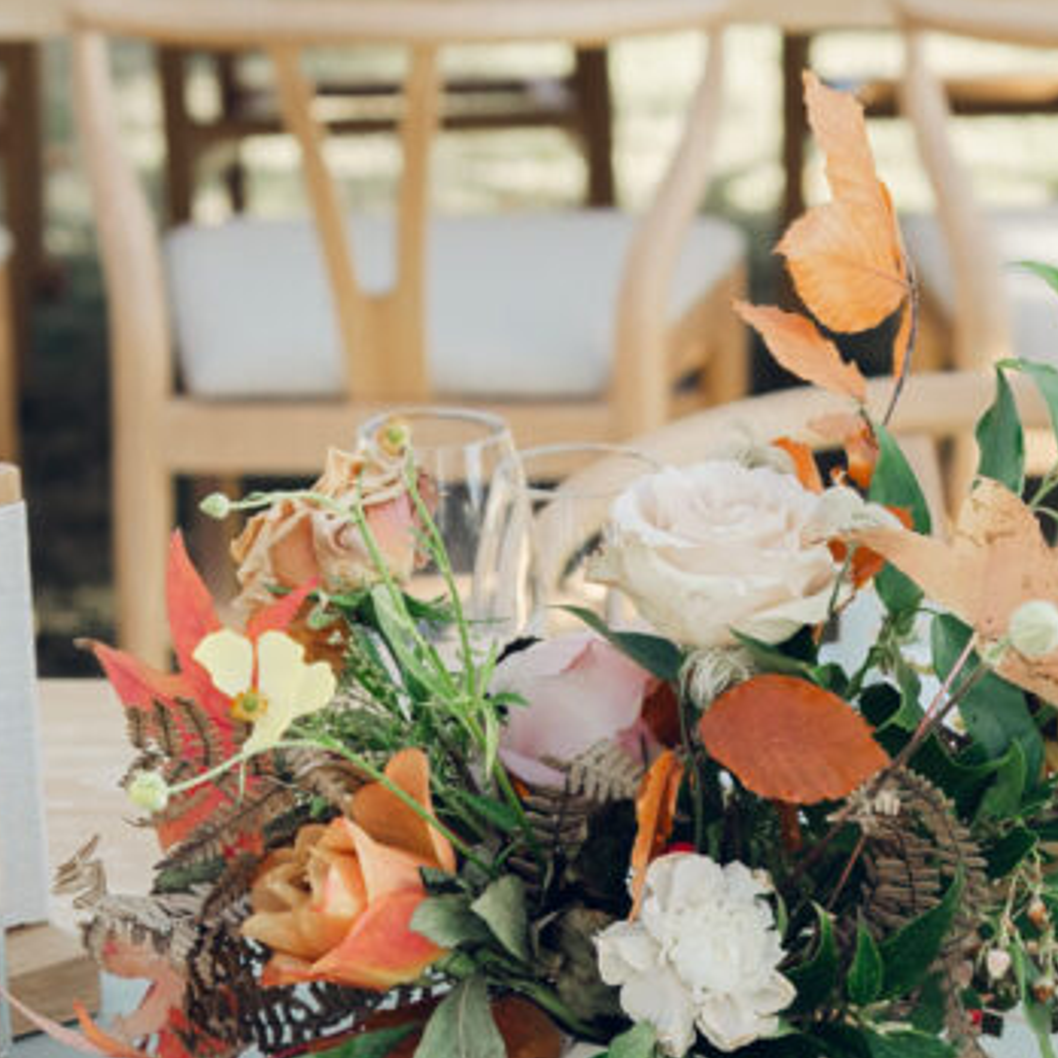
<question>How long is the white cushion at x=475, y=299 at its longest point?</question>
<answer>0.39 m, roughly.</answer>
<question>How far would I have to move to get from the white cushion at x=475, y=299 to the background floral arrangement at x=685, y=779 in a straight line?</question>
<answer>It comes to 2.03 m.</answer>
<question>Which is closer to the camera if you compare the white cushion at x=475, y=299 and the background floral arrangement at x=685, y=779?</question>
<answer>Should be the background floral arrangement.</answer>
